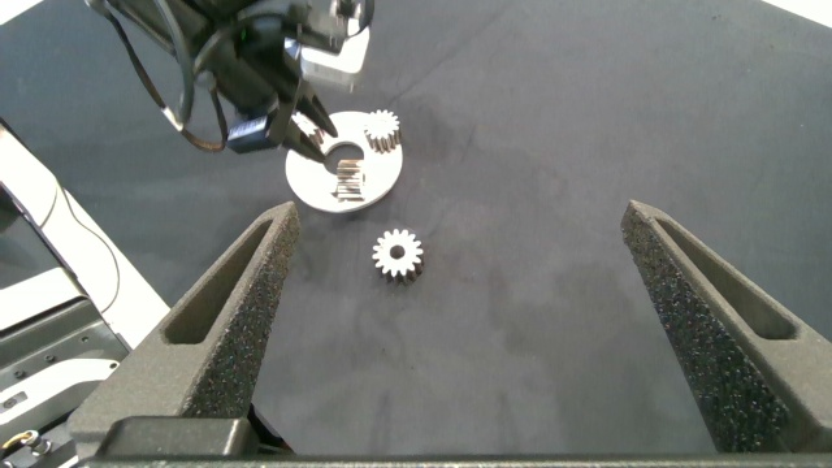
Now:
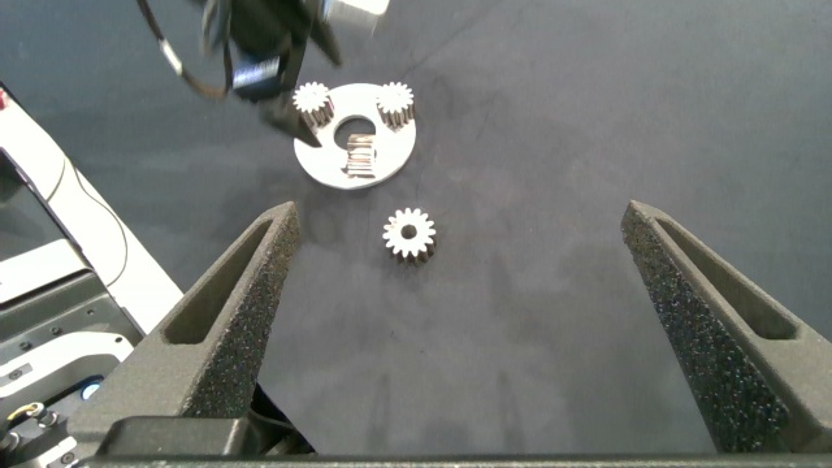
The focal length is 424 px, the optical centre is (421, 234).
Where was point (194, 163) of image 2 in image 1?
[188, 190]
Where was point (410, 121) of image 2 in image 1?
[396, 146]
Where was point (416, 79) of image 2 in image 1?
[402, 107]
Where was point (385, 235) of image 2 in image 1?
[374, 256]
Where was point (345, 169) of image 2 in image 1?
[335, 193]
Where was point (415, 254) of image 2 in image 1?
[403, 273]
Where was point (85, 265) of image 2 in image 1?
[80, 293]
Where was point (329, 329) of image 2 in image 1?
[322, 349]
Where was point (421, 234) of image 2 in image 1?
[409, 254]
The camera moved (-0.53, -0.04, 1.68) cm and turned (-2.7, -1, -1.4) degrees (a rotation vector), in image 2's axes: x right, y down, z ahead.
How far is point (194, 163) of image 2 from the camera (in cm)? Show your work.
Match in image 1: (188, 190)
Lens distortion: small
Corrected for the turn = (188, 190) rotated by (2.7, 1, 1.4) degrees = (197, 165)
Parallax in x = 197 - 194 = 3 px, too small to triangulate
Depth ≈ 48.6 cm
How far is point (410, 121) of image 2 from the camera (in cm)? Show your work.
Match in image 1: (396, 146)
Lens distortion: small
Corrected for the turn = (396, 146) rotated by (2.7, 1, 1.4) degrees = (406, 125)
Parallax in x = 406 - 410 = -4 px, too small to triangulate
Depth ≈ 47.1 cm
